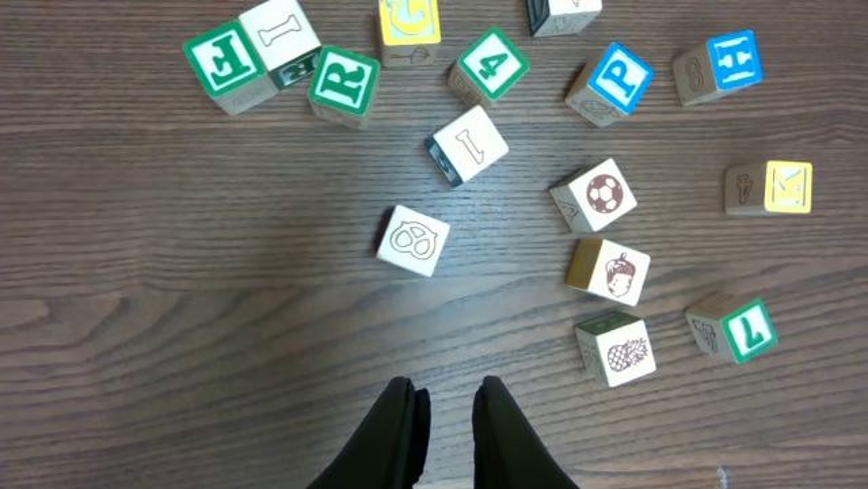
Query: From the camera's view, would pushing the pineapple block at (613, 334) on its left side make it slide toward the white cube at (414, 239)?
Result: no
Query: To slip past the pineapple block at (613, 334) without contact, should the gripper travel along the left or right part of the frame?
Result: left
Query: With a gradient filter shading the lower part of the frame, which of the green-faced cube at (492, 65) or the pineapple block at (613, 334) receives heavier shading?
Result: the pineapple block
